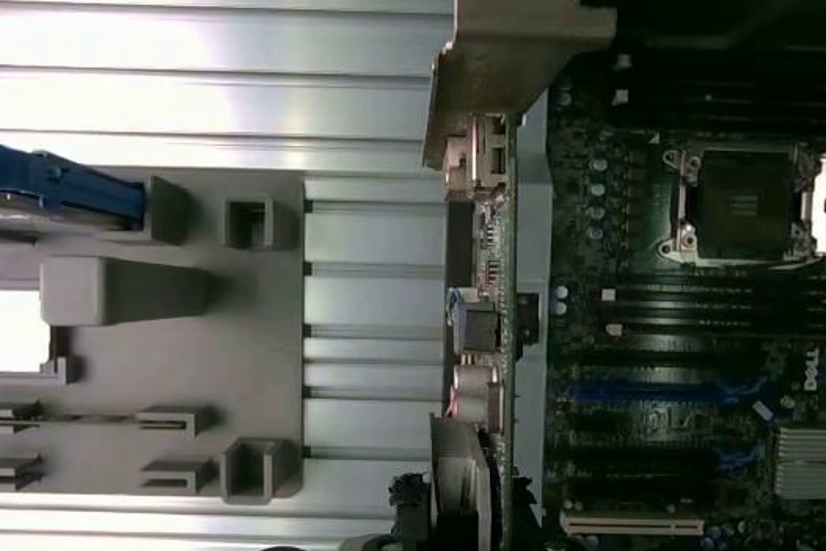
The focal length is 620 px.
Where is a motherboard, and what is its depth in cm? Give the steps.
Position in the image: (740, 317)
Edge pixels: (737, 55), (737, 548)
Apparent size = 548 - 55 = 493 px
Actual size ≈ 30.5 cm
Depth = focal length · actual size / apparent size = 620 · 30.5 / 493 = 38.4 cm
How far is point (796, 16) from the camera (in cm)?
32.5
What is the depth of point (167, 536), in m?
0.406
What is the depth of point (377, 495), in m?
0.402
